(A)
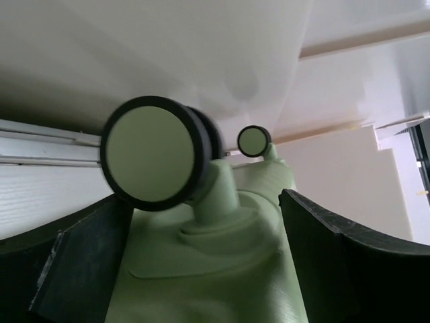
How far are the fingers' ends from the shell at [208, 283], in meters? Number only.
0.047
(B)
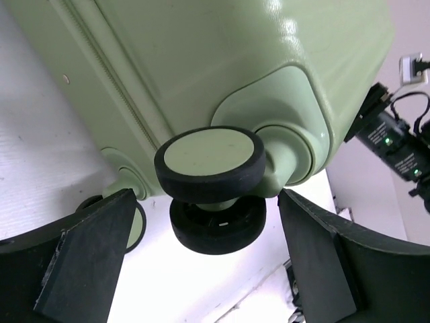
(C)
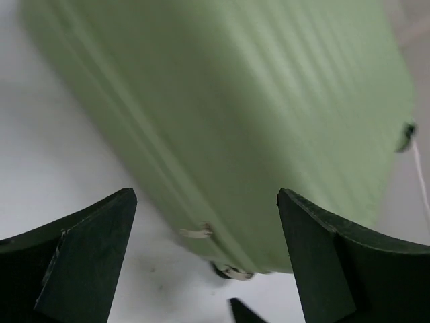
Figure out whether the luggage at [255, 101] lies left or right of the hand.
right
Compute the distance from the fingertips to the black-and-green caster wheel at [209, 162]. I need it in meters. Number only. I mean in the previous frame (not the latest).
0.031
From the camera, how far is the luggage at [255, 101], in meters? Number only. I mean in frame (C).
0.188
